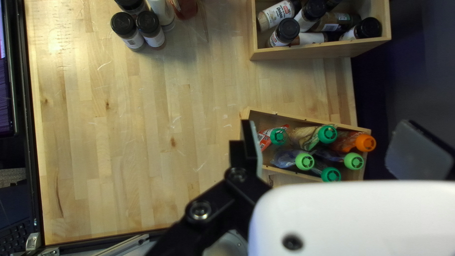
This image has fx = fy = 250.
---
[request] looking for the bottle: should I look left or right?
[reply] left
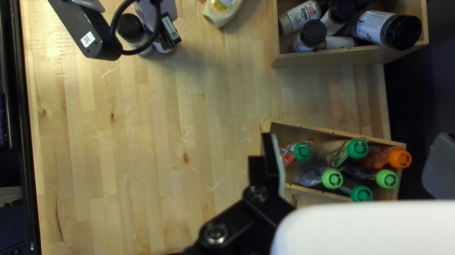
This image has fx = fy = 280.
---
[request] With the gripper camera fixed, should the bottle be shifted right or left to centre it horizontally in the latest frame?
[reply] left
